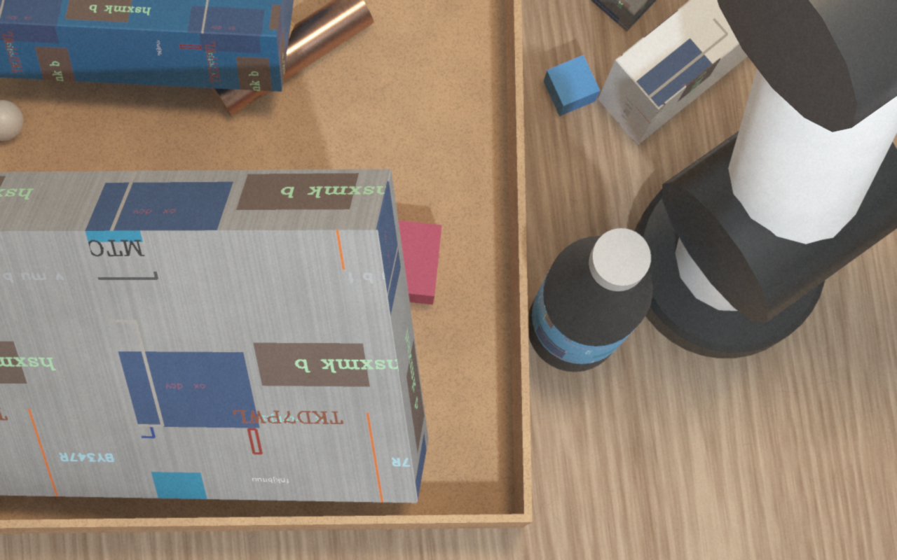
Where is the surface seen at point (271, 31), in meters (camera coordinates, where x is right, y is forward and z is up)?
(-0.105, 1.104, 0.147)

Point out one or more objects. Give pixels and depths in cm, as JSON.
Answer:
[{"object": "block", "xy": [571, 85], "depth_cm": 118.6}]

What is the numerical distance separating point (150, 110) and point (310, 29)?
11.6 cm

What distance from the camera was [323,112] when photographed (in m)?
1.200

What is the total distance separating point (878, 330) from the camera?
3.913 ft

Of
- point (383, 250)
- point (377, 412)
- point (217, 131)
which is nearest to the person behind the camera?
point (383, 250)

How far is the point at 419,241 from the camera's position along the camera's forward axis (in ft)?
3.787

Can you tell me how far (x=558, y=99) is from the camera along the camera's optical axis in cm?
118.9

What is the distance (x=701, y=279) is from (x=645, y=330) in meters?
0.080

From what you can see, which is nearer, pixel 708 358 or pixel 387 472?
pixel 387 472

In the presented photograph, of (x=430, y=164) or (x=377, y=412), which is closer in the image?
(x=377, y=412)

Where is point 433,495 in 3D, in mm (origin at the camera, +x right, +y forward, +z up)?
(-9, 1160, -134)

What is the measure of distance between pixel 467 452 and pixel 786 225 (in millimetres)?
306

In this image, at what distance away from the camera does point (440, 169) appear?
3.926 ft

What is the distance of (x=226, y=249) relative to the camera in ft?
3.167

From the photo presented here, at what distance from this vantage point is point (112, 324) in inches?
39.71

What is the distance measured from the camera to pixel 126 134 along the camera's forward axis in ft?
3.912

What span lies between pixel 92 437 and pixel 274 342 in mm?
139
